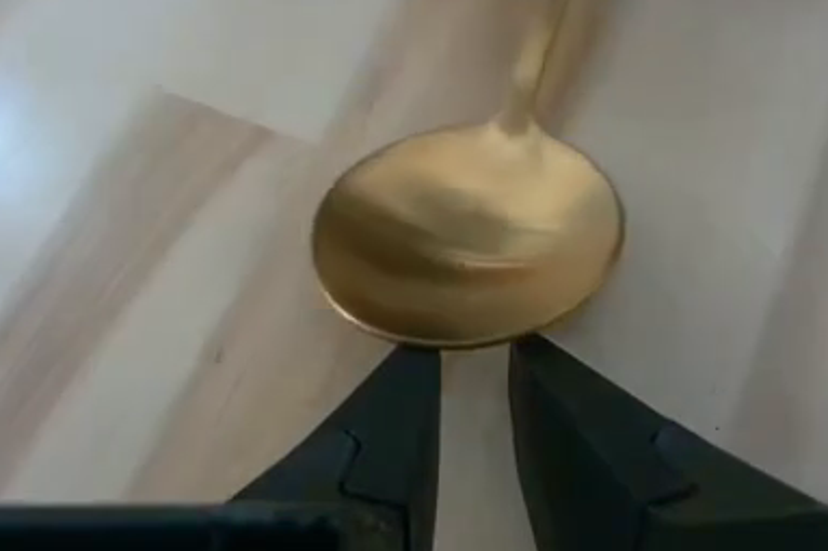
What advance is still needed to bring the fingertips level with the gold spoon at (470, 223) in millimeters? Return JSON. -> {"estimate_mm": 19}
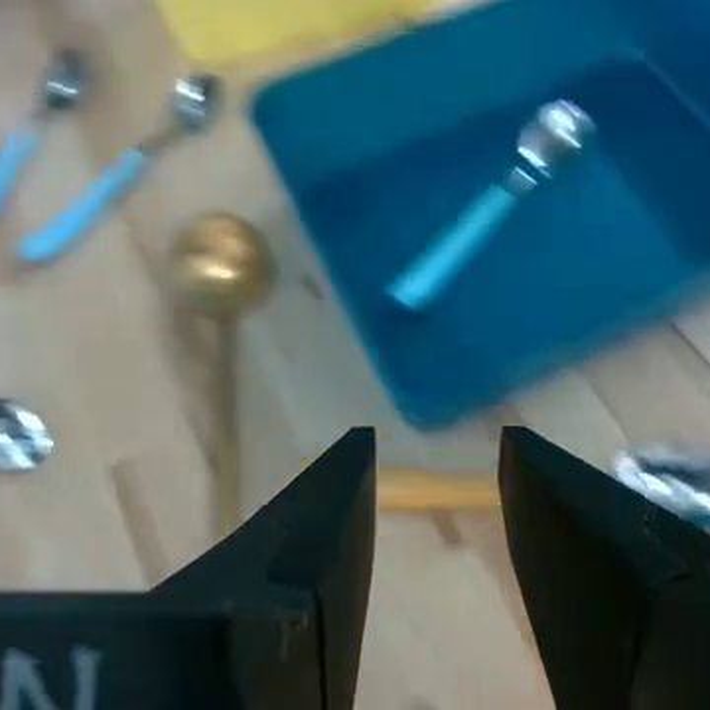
What advance is still needed to bring the fingertips level with the light-blue-handled spoon at (2, 426) in millimeters? Return JSON. -> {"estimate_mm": 178}
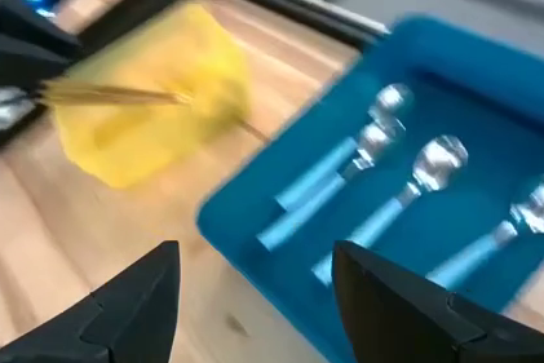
What advance is still needed to bring the fingertips level with the spoon at (540, 213) in millimeters? Return JSON. -> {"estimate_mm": 170}
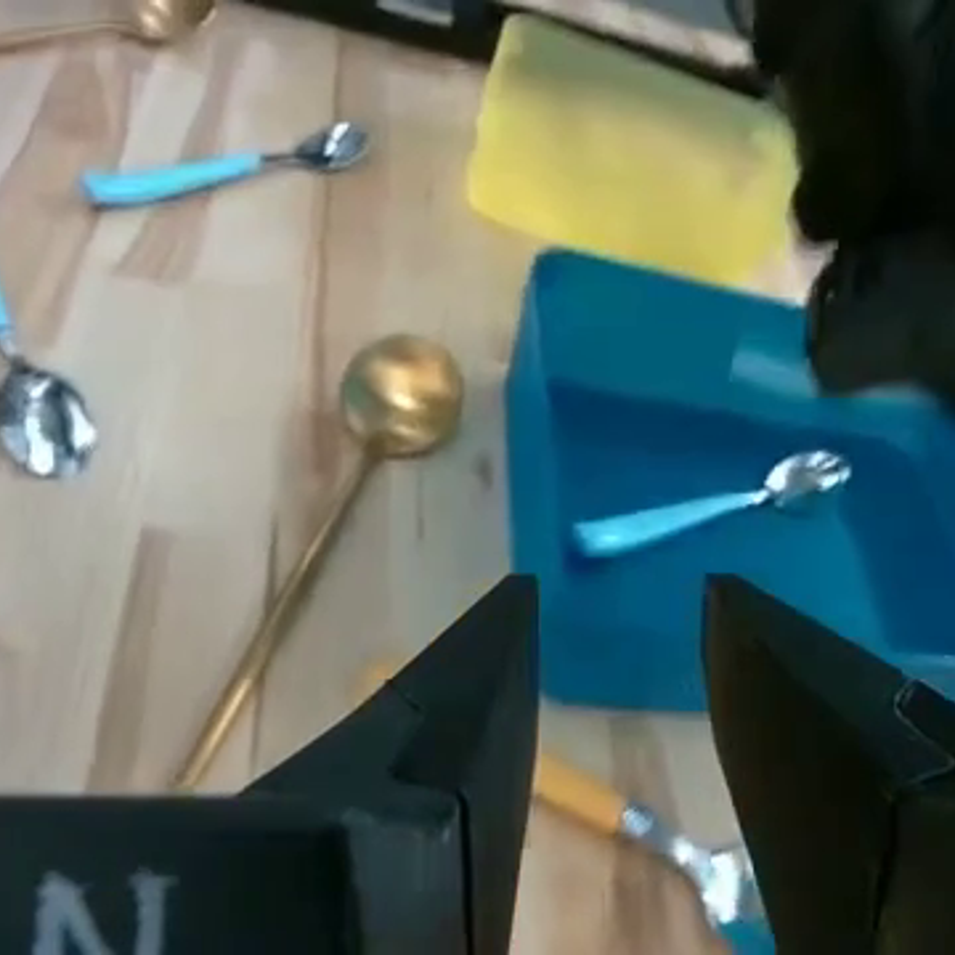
What advance is still needed to bring the fingertips level with the light-blue-handled spoon at (335, 147) in millimeters? Return JSON. -> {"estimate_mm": 396}
